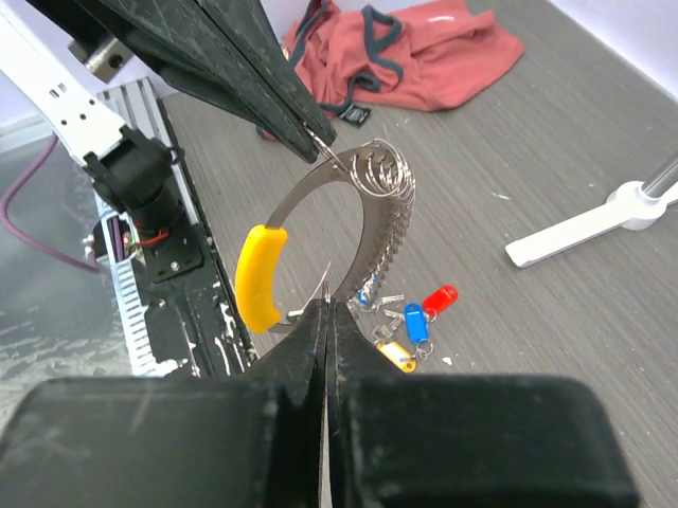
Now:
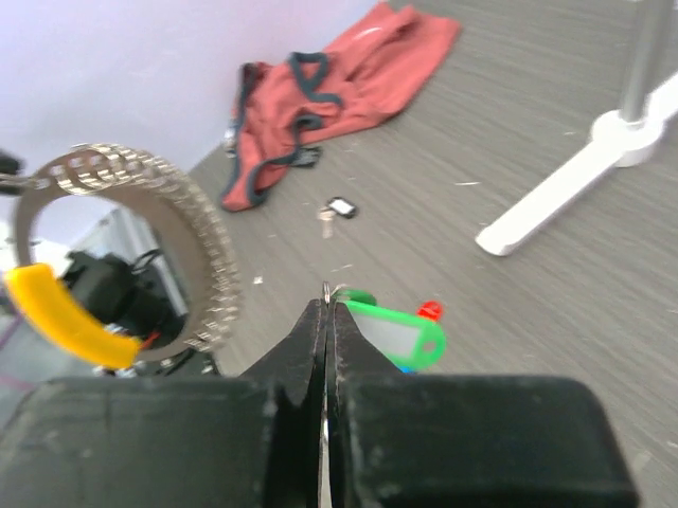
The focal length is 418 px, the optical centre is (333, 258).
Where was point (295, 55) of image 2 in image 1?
[370, 10]
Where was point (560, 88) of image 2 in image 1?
[594, 144]
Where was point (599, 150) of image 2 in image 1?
[616, 209]
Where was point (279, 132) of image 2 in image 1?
[337, 80]
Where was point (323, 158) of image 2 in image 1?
[371, 121]
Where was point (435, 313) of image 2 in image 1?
[451, 297]
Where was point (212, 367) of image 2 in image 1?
[220, 284]
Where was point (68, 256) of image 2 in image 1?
[121, 129]
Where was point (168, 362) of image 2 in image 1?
[175, 266]
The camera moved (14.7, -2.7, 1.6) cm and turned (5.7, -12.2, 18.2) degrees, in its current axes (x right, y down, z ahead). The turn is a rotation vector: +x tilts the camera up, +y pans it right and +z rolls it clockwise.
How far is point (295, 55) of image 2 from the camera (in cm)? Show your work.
In image 1: (370, 10)
Lens distortion: small
With the camera's turn undone = (370, 10) rotated by (-5.7, 12.2, -18.2) degrees = (385, 45)
Disparity in x = 385 − 295 = 90 px
Pixels from centre = 385 − 333 = 52 px
Depth = (focal length × move right − pixels from centre × move ahead) / disparity = (418 × 14.7 − 52 × 1.6) / 90 = (6144.6 − 83.2) / 90 = 6061.4 / 90 = 67.3 cm
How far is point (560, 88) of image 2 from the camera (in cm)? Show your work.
In image 1: (594, 144)
Lens distortion: small
With the camera's turn undone = (594, 144) rotated by (-5.7, 12.2, -18.2) degrees = (672, 73)
Disparity in x = 672 − 560 = 112 px
Pixels from centre = 672 − 333 = 339 px
Depth = (focal length × move right − pixels from centre × move ahead) / disparity = (418 × 14.7 − 339 × 1.6) / 112 = (6144.6 − 542.4) / 112 = 5602.2 / 112 = 50.0 cm
